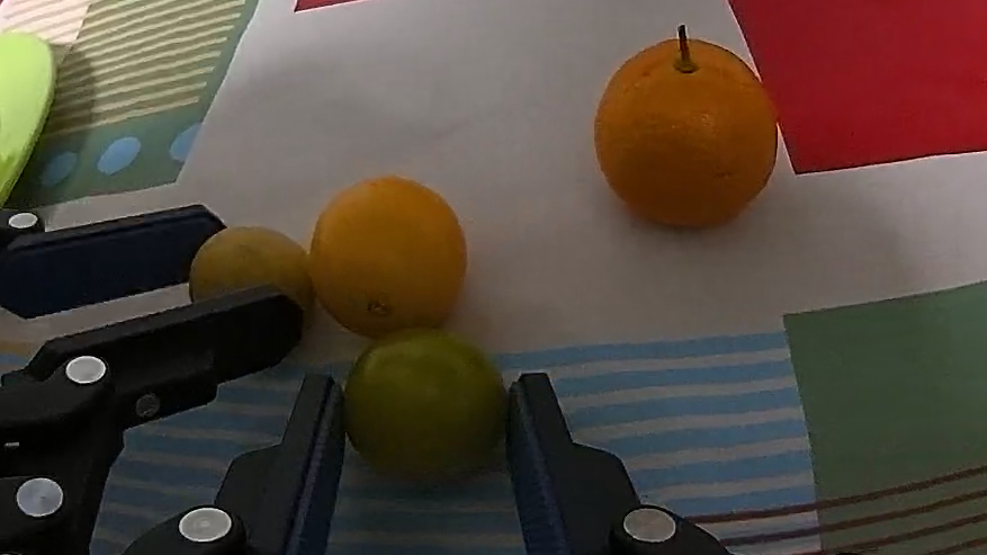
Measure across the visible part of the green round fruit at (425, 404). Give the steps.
True span ≈ 2.7 cm
Edges: (425, 330), (425, 481)
Span in the image = 481 − 330 = 151 px
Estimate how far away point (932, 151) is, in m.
0.140
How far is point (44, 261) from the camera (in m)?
0.132
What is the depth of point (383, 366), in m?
0.117
